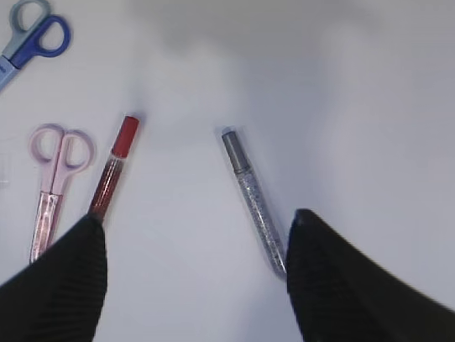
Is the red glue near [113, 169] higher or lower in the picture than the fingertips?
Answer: Higher
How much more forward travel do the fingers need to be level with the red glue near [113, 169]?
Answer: Approx. 195 millimeters
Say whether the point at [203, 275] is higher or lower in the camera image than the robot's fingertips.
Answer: Lower
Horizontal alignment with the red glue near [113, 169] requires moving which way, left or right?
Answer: Left
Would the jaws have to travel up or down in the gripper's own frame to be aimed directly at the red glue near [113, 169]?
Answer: Down
